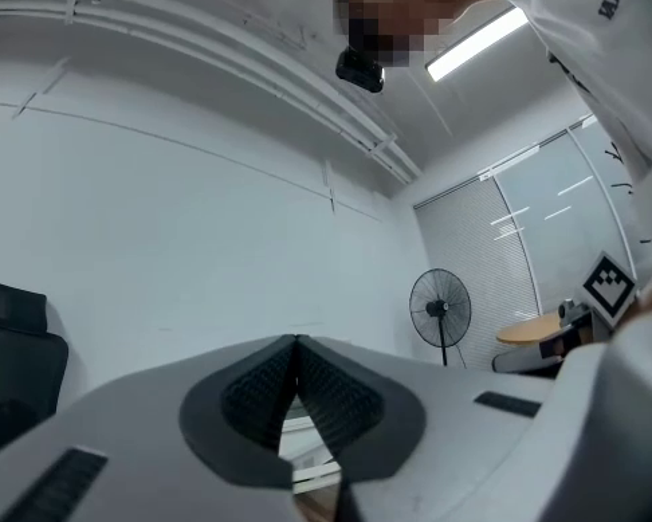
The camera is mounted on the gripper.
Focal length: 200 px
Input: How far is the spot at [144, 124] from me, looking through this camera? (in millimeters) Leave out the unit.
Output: 769
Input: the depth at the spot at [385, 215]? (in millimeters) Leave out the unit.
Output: 2599
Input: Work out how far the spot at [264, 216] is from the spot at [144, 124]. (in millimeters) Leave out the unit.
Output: 1021
